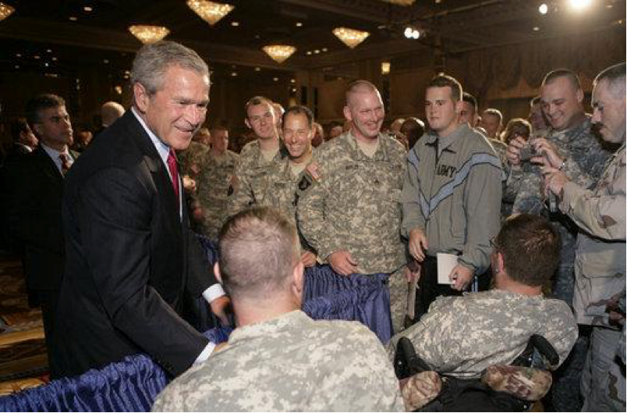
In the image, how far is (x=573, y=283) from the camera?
2.42 m

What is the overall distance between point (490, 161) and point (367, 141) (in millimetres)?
804

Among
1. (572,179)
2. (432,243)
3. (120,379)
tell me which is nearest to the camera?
(120,379)

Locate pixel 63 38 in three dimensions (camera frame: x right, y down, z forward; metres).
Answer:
(-5.57, -3.74, 10.26)

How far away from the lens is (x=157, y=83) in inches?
57.9

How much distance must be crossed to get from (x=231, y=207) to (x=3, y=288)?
3469 millimetres

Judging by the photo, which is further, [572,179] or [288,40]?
[288,40]

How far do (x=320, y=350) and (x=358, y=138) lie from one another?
7.10ft

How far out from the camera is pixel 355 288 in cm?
207

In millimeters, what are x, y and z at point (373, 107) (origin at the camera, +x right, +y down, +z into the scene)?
(367, -609, 2826)

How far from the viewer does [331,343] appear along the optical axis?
3.12 ft

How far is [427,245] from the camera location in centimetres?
260

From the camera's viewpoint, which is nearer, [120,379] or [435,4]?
[120,379]

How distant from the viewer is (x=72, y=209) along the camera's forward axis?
142 centimetres

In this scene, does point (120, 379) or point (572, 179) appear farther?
point (572, 179)

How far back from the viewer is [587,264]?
1820 mm

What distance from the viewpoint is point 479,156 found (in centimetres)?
244

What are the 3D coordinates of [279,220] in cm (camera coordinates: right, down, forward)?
(-8, 3, 109)

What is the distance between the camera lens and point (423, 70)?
12953mm

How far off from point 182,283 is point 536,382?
1185mm

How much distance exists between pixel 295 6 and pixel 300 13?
0.99 ft

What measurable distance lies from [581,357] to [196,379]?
2.30m

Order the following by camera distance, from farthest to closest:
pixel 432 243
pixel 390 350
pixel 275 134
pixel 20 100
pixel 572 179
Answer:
pixel 20 100 → pixel 275 134 → pixel 432 243 → pixel 572 179 → pixel 390 350
